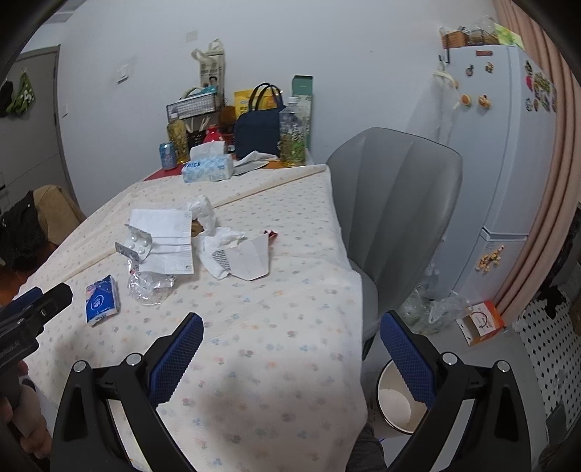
depth of the point at (338,77) (cm): 81
distance camera to the point at (313,360) (cm): 19
the point at (279,224) range from camera (cm): 39
the point at (456,105)/the point at (407,363) farther from lens: point at (456,105)
3D distance between the point at (279,224) and the point at (456,105) (cm): 102
the point at (391,133) z-depth (cm): 60
